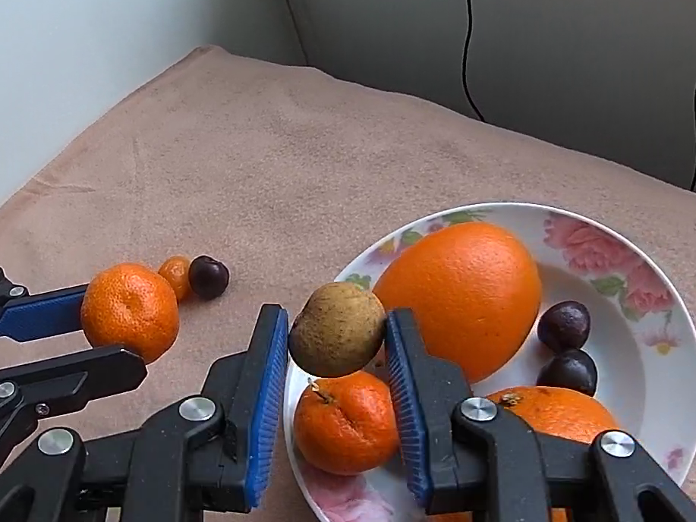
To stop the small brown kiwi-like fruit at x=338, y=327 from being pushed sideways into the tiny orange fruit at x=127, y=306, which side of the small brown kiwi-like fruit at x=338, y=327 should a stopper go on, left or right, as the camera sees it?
left
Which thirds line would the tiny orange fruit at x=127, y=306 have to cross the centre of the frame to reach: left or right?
right
